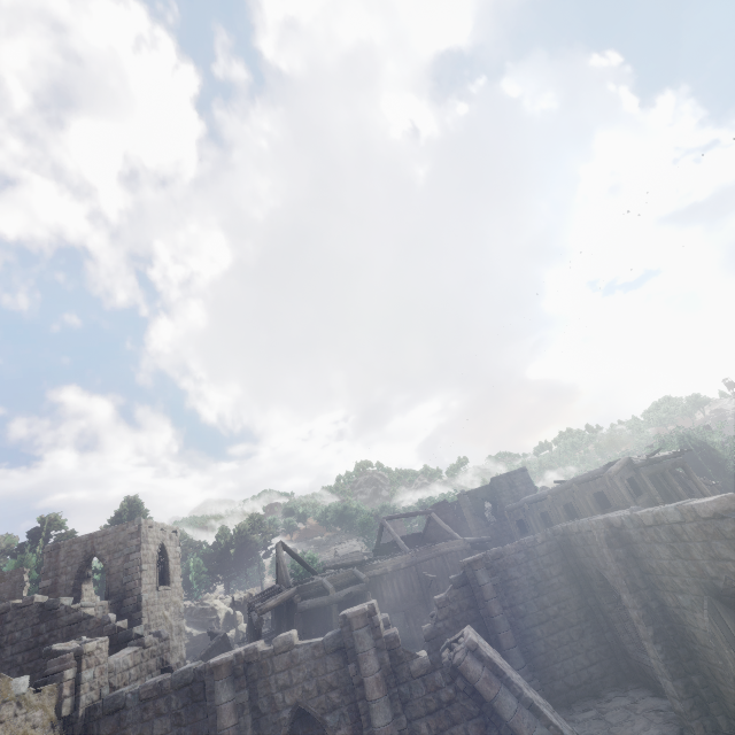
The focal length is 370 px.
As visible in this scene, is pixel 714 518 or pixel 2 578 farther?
pixel 2 578

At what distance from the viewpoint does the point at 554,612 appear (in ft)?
54.0

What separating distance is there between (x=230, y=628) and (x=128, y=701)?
117 ft

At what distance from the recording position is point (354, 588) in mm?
23656

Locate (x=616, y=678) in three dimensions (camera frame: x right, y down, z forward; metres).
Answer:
(10.35, 12.94, 15.30)

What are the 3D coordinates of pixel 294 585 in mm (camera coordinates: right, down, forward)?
(-5336, 15924, 26891)

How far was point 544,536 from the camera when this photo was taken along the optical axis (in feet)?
58.6

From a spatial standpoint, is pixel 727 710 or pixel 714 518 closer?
pixel 714 518

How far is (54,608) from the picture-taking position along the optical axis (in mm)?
17672

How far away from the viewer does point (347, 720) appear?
37.6 feet

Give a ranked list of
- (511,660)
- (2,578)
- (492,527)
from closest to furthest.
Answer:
(511,660) < (2,578) < (492,527)

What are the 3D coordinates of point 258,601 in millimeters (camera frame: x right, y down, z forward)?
(-7669, 16515, 25969)

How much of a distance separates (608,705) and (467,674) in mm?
7176

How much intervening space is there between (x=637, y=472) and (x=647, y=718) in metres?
11.7

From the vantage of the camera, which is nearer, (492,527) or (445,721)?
(445,721)

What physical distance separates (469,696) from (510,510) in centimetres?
1662

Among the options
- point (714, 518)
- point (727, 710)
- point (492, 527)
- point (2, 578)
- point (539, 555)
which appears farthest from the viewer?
point (492, 527)

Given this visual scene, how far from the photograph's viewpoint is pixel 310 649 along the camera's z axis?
1237cm

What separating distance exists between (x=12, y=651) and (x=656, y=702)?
88.9ft

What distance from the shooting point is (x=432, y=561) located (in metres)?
28.0

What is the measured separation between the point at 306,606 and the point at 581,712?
48.1 feet

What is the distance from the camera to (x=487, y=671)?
37.8 ft

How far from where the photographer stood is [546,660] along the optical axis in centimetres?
1573
